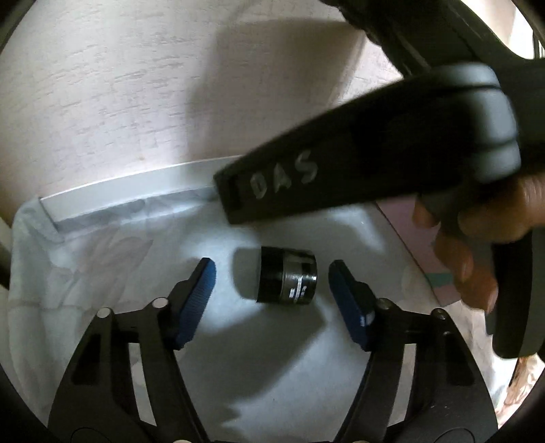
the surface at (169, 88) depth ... 109 millimetres
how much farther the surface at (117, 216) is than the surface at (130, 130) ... 21 millimetres
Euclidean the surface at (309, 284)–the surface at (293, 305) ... 22 millimetres
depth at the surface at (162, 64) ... 94 millimetres
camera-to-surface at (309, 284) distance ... 117 millimetres
